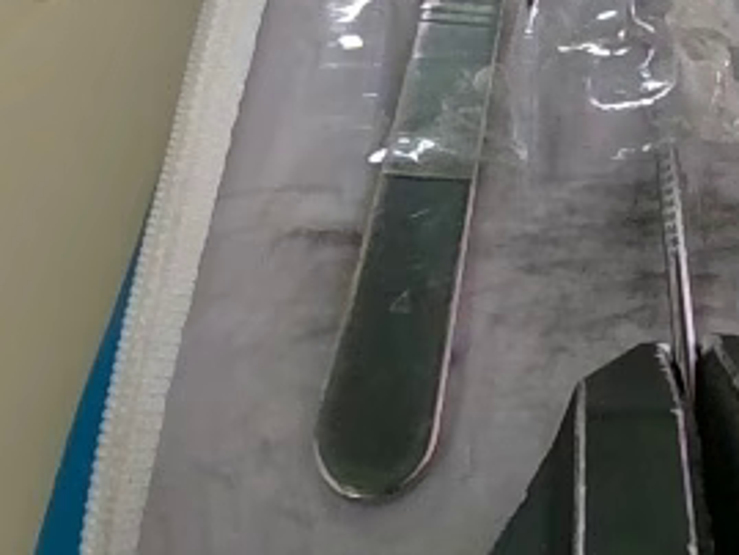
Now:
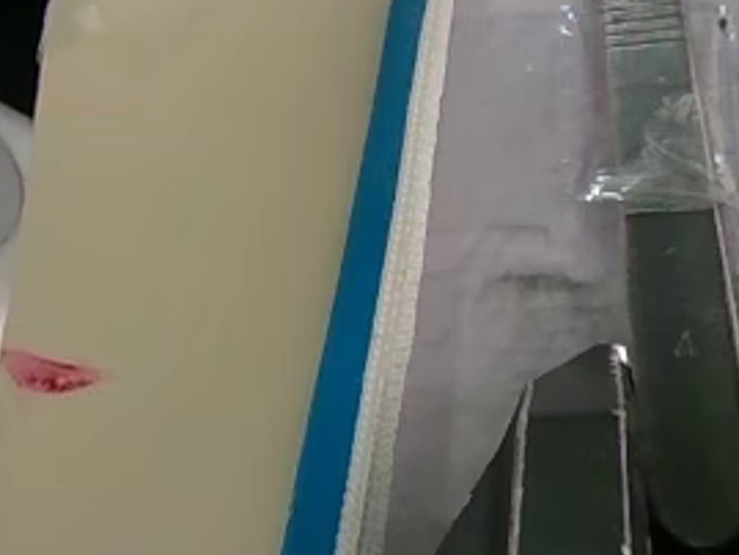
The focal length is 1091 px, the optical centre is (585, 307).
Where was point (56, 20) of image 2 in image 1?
out of view
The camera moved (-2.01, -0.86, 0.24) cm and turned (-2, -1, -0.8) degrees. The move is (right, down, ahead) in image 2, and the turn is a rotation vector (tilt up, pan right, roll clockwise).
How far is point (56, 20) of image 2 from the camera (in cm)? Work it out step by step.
In image 1: out of view, so can't triangulate
Depth by eye ~ 14.0 cm
